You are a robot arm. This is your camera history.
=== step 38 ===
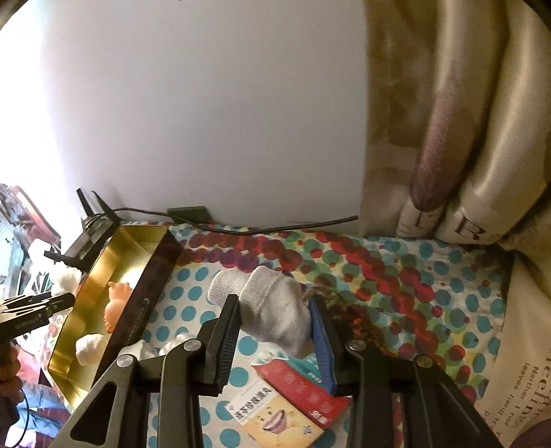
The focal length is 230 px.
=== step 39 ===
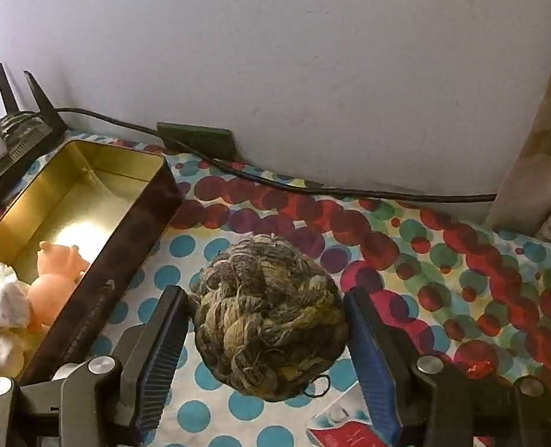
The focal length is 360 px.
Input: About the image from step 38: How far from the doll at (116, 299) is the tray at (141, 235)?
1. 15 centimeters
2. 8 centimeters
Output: 1. 15 centimeters
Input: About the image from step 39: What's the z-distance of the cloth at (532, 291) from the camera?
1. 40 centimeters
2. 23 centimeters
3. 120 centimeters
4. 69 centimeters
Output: 2. 23 centimeters
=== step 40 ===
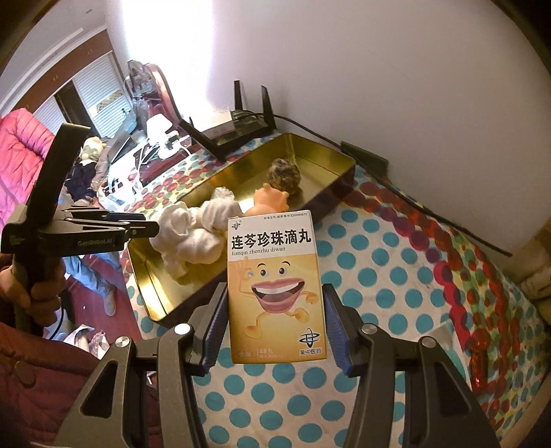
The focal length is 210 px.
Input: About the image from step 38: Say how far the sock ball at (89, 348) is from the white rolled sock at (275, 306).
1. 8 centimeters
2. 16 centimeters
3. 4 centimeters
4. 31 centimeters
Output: 4. 31 centimeters
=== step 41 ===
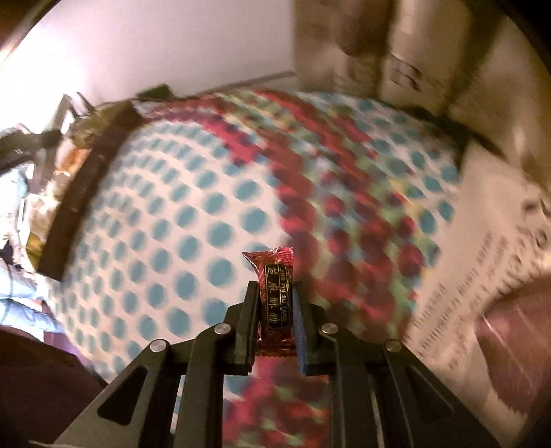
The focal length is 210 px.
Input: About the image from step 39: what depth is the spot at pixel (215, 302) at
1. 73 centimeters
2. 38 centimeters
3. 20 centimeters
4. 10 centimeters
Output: 4. 10 centimeters
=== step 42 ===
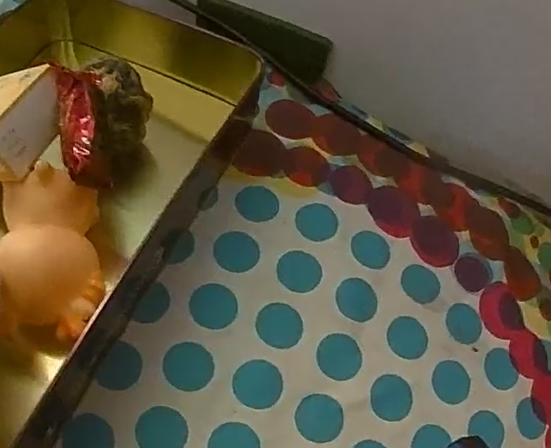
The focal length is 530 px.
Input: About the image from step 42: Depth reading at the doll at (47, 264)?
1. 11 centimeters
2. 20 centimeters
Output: 2. 20 centimeters
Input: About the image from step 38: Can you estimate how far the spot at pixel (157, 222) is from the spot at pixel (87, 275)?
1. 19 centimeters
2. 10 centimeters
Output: 1. 19 centimeters
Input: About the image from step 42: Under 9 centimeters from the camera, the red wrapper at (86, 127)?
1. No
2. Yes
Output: 1. No
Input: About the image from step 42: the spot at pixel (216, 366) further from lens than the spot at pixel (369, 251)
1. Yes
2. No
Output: 2. No
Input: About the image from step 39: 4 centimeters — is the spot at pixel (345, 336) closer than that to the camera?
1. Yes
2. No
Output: 2. No
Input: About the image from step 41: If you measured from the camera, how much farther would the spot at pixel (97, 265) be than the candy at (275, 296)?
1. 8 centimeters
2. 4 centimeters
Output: 1. 8 centimeters
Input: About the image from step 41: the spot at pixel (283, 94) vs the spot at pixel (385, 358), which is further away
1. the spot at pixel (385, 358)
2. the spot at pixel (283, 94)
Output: 2. the spot at pixel (283, 94)
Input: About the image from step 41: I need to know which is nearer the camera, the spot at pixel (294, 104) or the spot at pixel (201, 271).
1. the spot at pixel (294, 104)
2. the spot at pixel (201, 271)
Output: 2. the spot at pixel (201, 271)
